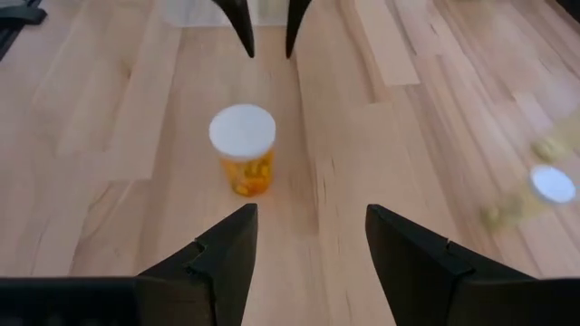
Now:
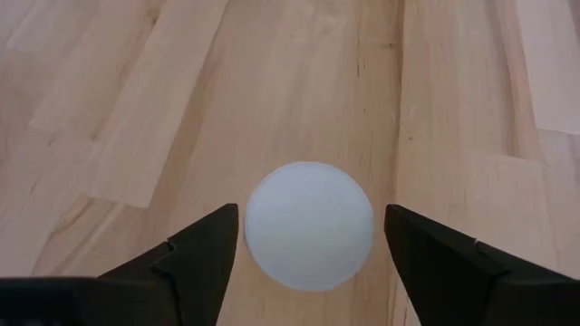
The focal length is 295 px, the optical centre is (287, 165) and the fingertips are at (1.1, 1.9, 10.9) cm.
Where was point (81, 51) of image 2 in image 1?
[83, 100]
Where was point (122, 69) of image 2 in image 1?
[114, 107]
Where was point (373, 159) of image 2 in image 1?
[289, 122]
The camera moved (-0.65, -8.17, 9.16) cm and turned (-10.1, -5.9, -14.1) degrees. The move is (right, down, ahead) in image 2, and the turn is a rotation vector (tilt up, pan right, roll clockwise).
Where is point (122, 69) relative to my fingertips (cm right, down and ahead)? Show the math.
Same point in image 1: (114, 107)
Lens distortion: small
Without the rotation = (114, 107) rotated by (10.1, 5.9, 14.1) degrees = (169, 17)
Disparity in y = 17 - 69 = -52 px
Pixels from centre = 17 - 165 = -148 px
Depth = (focal length * move down - pixels from centre * move ahead) / disparity = (295 * (-8.17) - (-148) * 9.16) / (-52) = (-2410.15 - (-1355.68)) / (-52) = -1054.47 / (-52) = 20.3 cm
Right of the camera ≈ -11.5 cm
Down from the camera ≈ -6.7 cm
Offset = (right, down, depth) - fingertips = (-11.5, -6.7, 20.3) - (1.1, 1.9, 10.9) = (-12.6, -8.6, 9.4) cm
Would closing now pinch that exact spot? no
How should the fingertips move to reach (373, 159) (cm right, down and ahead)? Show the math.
Same point in image 1: (289, 122)
Lens distortion: small
Without the rotation = (289, 122) rotated by (10.1, 5.9, 14.1) degrees = (338, 73)
Disparity in y = 73 - 159 = -86 px
Pixels from centre = 73 - 165 = -92 px
Depth = (focal length * move down - pixels from centre * move ahead) / disparity = (295 * (-8.17) - (-92) * 9.16) / (-86) = (-2410.15 - (-842.72)) / (-86) = -1567.43 / (-86) = 18.2 cm
Right of the camera = (x - centre x) * depth / focal length = (373 - 287) * 18.2 / 295 = 5.3 cm
Down from the camera = (y - centre y) * depth / focal length = (159 - 165) * 18.2 / 295 = -0.4 cm
Offset = (right, down, depth) - fingertips = (5.3, -0.4, 18.2) - (1.1, 1.9, 10.9) = (4.2, -2.3, 7.3) cm
Would closing now pinch that exact spot? no
